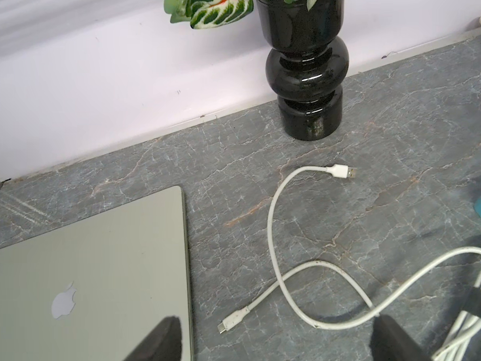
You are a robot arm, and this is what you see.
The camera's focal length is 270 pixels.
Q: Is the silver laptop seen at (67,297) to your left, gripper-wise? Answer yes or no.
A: Yes
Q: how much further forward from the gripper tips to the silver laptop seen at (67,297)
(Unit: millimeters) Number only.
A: 163
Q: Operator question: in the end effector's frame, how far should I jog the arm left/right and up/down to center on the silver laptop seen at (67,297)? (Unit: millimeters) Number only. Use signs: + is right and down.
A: [-241, 173]
